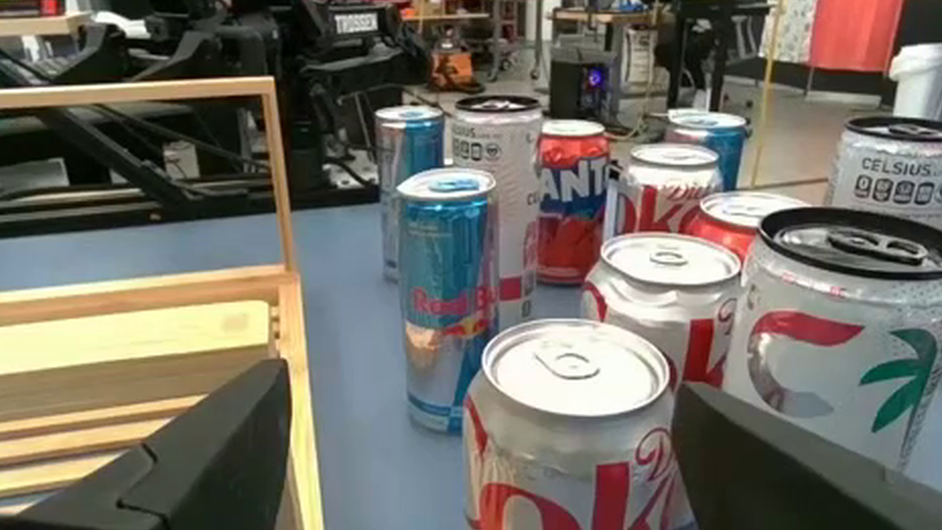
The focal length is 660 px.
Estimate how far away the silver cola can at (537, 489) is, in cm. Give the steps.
True size ≈ 5.7 cm
Edges: (467, 489), (668, 489)
Size in pixels = 668 - 467 = 201 px
Distance = focal length * true size / size in pixels = 660 * 5.7 / 201 = 18.7 cm
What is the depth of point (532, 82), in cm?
445.9
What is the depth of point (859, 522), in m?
0.07
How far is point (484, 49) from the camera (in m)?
4.45
